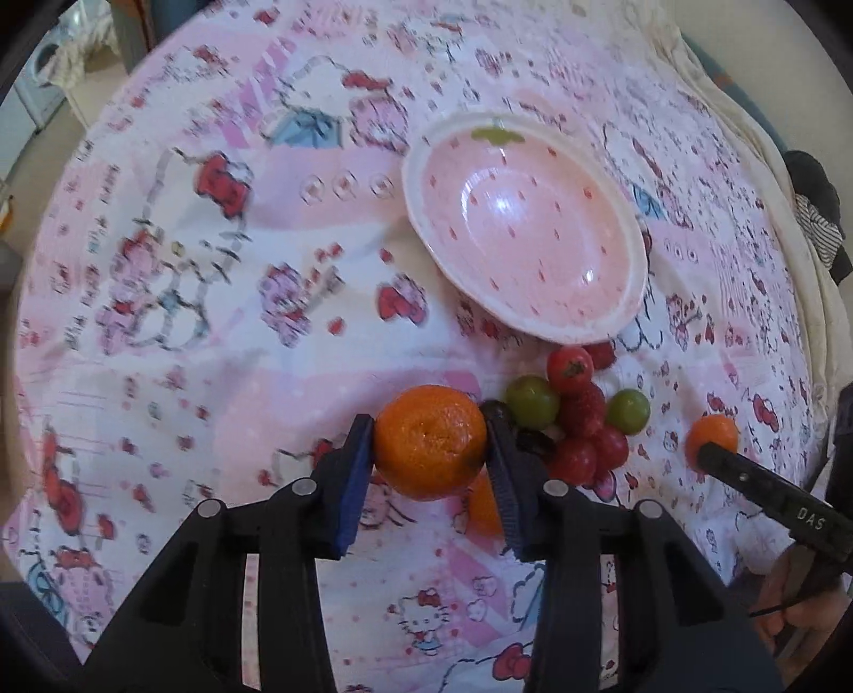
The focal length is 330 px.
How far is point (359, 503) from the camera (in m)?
0.084
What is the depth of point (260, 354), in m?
0.145
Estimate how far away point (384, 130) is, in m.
0.195
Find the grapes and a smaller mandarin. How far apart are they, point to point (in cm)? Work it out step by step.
Grapes: at (532, 401), depth ≈ 17.3 cm
Smaller mandarin: at (431, 441), depth ≈ 10.0 cm
Gap in the image plane ≈ 5.7 cm
Depth gap = 17.3 - 10.0 = 7.3 cm
Total distance = √(gap in the image plane² + depth gap²) = √(5.7² + 7.3²) = 9.3 cm
